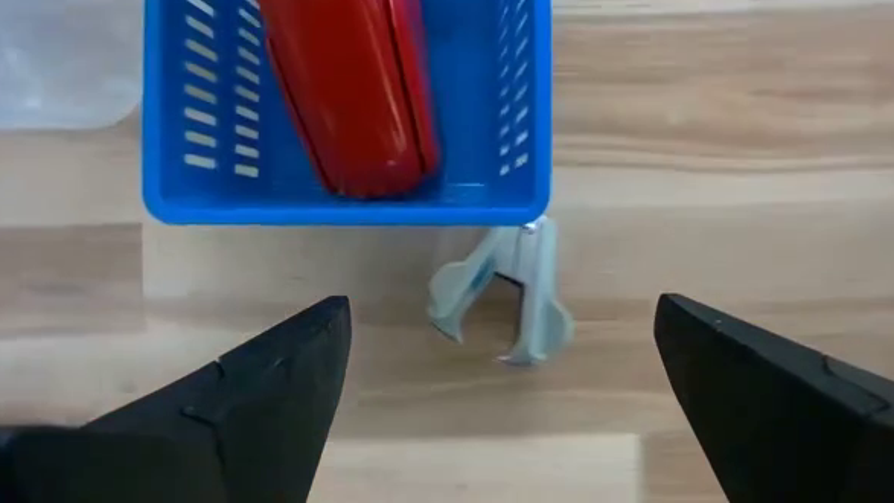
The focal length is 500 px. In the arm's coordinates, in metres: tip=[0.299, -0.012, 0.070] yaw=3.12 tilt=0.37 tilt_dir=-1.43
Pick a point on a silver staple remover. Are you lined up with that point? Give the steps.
Silver staple remover: at (536, 293)
Where the gripper would land: (507, 279)
Error right in the image ≈ 0.010 m
Error up in the image ≈ -0.005 m
Image right, in the arm's axes = (cos(yaw), sin(yaw)) = (cos(3.12), sin(3.12)) = (-1.000, 0.022)
Image up, in the arm's axes = (-sin(yaw), cos(yaw)) = (-0.022, -1.000)
Move = error right · image right + error up · image up = 0.010 · (-1.000, 0.022) + (-0.005) · (-0.022, -1.000) = (-0.010, 0.005) m
New position = tip + move = (0.299, -0.012) + (-0.010, 0.005) = (0.289, -0.007) m
Length of the move = √((-0.010)² + 0.005²) = 0.011 m
Lined up (within 0.02 m)? 0.011 < 0.02, so yes
